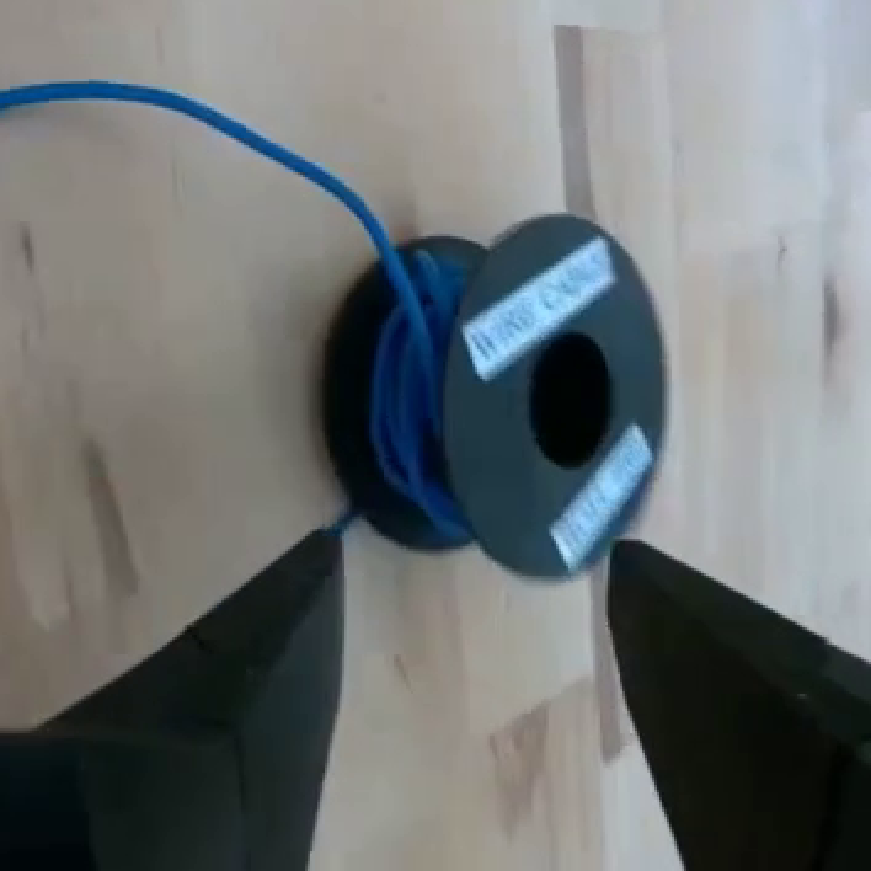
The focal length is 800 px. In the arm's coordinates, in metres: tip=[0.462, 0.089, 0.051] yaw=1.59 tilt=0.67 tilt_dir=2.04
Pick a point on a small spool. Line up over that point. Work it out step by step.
Small spool: at (554, 382)
Where the gripper would land: (294, 508)
Offset right in the picture ≈ 0.041 m
Offset up in the picture ≈ 0.024 m
Picture right, in the arm's axes = (cos(yaw), sin(yaw)) = (cos(1.59), sin(1.59)) = (-0.019, 1.000)
Picture up, in the arm's axes = (-sin(yaw), cos(yaw)) = (-1.000, -0.019)
Move = offset right × picture right + offset up × picture up = 0.041 × (-0.019, 1.000) + 0.024 × (-1.000, -0.019) = (-0.025, 0.041) m
Goal = tip + move = (0.462, 0.089) + (-0.025, 0.041) = (0.437, 0.130) m
Length of the move = √((-0.025)² + 0.041²) = 0.048 m
Already lined up (within 0.02 m)? 0.048 ≥ 0.02, so no
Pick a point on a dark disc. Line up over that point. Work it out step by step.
Dark disc: at (385, 505)
Where the gripper would land: (294, 508)
Offset right in the picture ≈ 0.017 m
Offset up in the picture ≈ 0.000 m
Picture right, in the arm's axes = (cos(yaw), sin(yaw)) = (cos(1.59), sin(1.59)) = (-0.019, 1.000)
Picture up, in the arm's axes = (-sin(yaw), cos(yaw)) = (-1.000, -0.019)
Move = offset right × picture right + offset up × picture up = 0.017 × (-0.019, 1.000) + 0.000 × (-1.000, -0.019) = (0.000, 0.017) m
Goal = tip + move = (0.462, 0.089) + (0.000, 0.017) = (0.462, 0.106) m
Length of the move = √(0.000² + 0.017²) = 0.017 m
Already lined up (within 0.02 m)? 0.017 < 0.02, so yes
